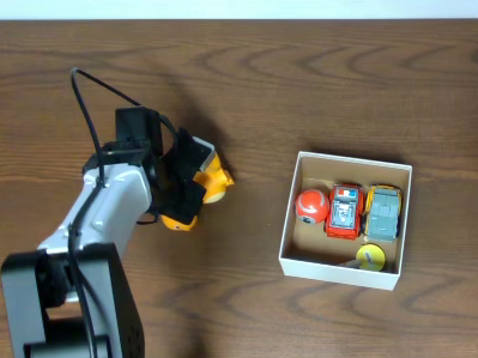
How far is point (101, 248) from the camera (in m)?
0.471
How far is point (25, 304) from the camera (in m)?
0.455
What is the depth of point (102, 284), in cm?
45.7
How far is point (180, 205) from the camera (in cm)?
82.2
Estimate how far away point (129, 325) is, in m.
0.489
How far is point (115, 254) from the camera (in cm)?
47.3
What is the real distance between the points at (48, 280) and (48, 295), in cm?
1.7
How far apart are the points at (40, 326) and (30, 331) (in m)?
0.009
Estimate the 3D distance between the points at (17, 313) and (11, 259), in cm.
4.7
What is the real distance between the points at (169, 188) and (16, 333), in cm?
33.9
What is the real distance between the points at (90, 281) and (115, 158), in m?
0.234
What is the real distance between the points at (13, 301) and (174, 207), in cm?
36.7
